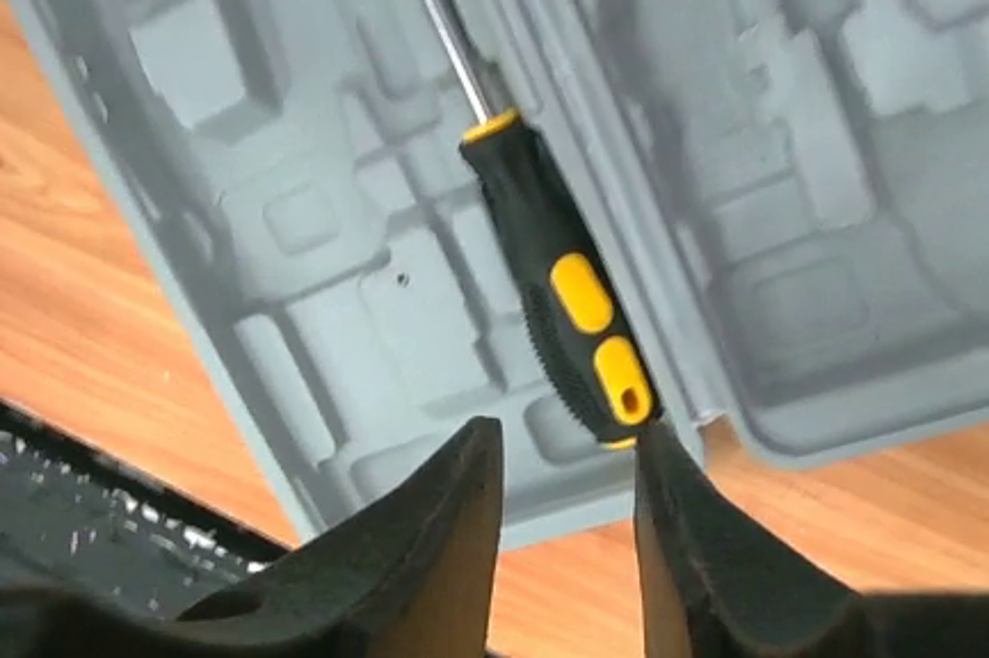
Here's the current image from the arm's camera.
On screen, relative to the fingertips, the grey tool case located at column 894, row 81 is higher.
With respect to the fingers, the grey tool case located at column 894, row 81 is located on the right.
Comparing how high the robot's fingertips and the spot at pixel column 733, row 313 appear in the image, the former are lower.
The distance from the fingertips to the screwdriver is 6.0 centimetres.
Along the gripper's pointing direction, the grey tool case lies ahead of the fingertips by 7.7 centimetres.
